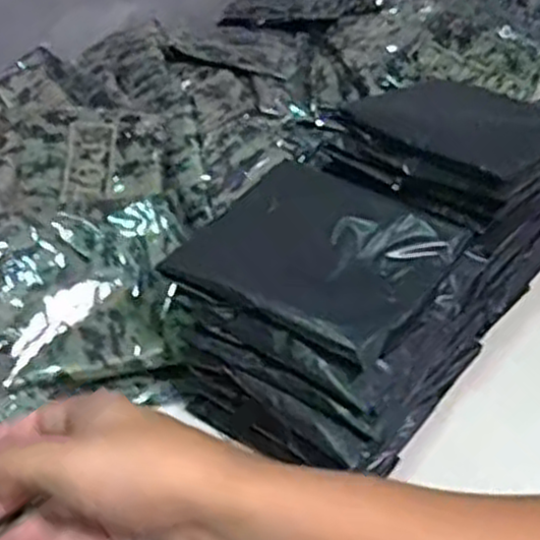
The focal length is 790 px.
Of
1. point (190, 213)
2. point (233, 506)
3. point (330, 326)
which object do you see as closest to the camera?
point (233, 506)

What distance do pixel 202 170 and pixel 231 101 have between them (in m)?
0.075

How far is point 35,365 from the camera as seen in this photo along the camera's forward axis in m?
0.504

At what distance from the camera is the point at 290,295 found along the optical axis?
0.432m

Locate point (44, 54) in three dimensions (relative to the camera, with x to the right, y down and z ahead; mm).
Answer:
(-187, -179, 668)

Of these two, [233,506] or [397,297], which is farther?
[397,297]

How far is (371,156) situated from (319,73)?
9.19 inches

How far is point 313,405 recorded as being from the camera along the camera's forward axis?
433mm

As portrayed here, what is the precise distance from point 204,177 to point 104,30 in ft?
0.703

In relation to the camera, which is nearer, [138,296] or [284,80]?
[138,296]

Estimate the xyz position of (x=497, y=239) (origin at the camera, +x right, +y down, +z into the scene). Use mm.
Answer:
(137, -18, 469)

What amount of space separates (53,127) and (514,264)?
34.7 cm

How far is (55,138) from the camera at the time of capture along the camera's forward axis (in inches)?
23.30

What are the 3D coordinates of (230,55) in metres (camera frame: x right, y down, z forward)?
(-0.034, -0.187, 0.689)

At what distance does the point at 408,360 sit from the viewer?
0.435m

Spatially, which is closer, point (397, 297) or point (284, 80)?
point (397, 297)

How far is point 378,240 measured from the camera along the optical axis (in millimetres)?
462

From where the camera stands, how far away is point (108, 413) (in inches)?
15.60

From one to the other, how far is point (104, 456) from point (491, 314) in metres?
0.262

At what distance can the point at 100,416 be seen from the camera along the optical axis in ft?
1.300

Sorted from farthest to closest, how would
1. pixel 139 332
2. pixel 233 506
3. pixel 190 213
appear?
pixel 190 213
pixel 139 332
pixel 233 506

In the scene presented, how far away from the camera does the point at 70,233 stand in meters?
0.543

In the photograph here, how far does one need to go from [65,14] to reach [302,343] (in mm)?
424
